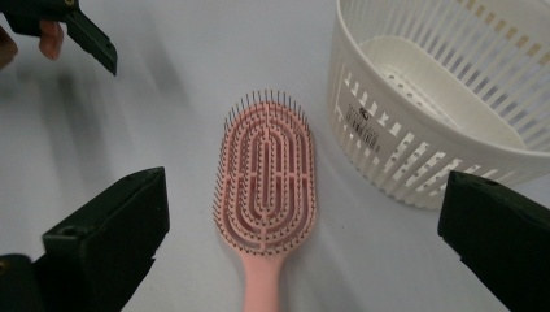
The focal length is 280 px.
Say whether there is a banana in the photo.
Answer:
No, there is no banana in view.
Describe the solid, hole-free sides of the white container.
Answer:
The white container's sides aren't solid; they are full of slots.
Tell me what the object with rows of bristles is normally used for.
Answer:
Brushing and detangling hair
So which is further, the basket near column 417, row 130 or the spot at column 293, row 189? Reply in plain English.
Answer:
I'd go with the spot at column 293, row 189.
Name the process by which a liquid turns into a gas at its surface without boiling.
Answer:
Evaporation
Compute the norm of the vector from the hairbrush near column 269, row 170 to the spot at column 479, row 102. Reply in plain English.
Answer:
It's about 16.3 cm.
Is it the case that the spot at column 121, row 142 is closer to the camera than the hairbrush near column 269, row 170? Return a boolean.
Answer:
false
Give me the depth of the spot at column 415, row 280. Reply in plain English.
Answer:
Roughly 18.5 cm.
